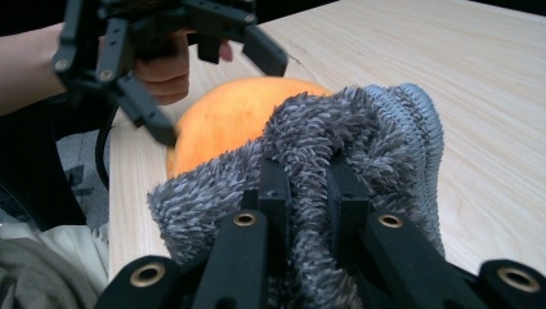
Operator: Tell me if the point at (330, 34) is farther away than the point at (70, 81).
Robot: yep
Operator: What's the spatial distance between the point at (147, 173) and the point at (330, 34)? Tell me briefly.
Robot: Approximately 0.359 m.
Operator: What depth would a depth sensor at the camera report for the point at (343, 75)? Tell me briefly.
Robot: Around 0.356 m.
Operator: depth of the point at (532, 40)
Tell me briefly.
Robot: Roughly 0.354 m from the viewpoint.
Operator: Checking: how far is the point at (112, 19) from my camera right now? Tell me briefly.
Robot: Depth: 0.170 m.
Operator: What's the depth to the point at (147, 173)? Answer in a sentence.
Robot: It's about 0.272 m away.
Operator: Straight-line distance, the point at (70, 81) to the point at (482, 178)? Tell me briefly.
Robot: approx 0.283 m
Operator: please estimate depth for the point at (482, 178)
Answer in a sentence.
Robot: The depth is 0.215 m.
